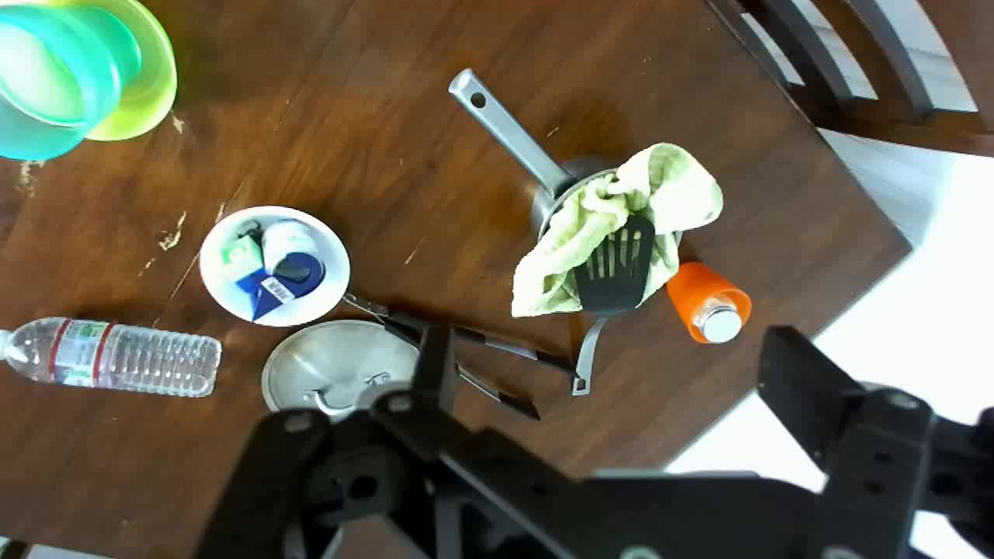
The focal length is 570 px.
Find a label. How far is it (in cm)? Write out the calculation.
Position in the image: (78, 353)
Endpoints: (69, 384), (87, 321)
Apparent span = √((87 − 69)² + (384 − 321)²) = 66 px
Actual span ≈ 6.1 cm
Depth = focal length × actual span / apparent span = 570 × 6.1 / 66 = 52.7 cm
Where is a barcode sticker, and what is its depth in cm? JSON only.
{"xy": [278, 290], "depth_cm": 54.1}
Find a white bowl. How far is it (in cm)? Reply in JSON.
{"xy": [335, 260], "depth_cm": 57.8}
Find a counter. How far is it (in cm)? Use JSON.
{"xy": [419, 201], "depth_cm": 59.5}
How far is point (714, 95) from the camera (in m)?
0.60
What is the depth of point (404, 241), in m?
0.62
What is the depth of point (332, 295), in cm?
59.5
